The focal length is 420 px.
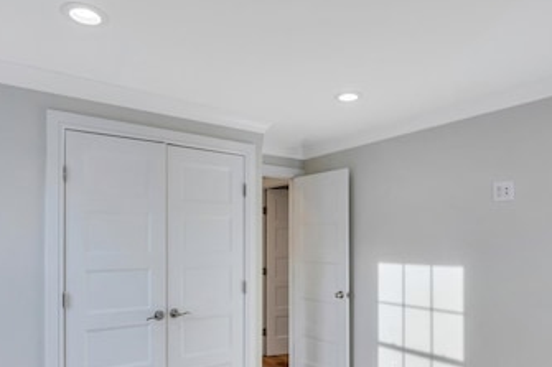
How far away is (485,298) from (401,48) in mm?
1657

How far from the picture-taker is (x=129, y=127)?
2738 millimetres

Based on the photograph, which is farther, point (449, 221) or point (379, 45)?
point (449, 221)

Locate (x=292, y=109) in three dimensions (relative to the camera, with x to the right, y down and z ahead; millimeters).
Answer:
(119, -496, 3110)

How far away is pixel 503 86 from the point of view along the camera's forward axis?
265 centimetres

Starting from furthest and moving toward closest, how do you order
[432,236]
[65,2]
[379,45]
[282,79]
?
[432,236], [282,79], [379,45], [65,2]

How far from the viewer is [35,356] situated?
223 centimetres

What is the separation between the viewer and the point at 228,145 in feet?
10.4

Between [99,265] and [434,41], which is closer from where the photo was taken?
[434,41]

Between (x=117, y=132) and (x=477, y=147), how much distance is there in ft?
7.59

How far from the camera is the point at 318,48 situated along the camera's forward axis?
2.18 metres

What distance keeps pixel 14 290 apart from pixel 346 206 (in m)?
2.50

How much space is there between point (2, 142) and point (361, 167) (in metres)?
2.58

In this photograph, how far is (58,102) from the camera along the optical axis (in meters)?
2.53

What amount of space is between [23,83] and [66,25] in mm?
635

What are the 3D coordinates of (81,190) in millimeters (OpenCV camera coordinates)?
(-1137, 57, 2508)

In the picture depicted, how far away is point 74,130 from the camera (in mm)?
2551

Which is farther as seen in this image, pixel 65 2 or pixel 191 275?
pixel 191 275

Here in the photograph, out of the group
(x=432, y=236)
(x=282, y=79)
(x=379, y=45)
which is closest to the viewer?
(x=379, y=45)

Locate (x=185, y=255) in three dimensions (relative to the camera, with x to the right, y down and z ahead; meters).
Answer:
(-0.62, 0.51, 2.85)

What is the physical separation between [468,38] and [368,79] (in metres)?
0.61

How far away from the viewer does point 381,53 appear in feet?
7.32

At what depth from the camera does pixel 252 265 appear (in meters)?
3.19
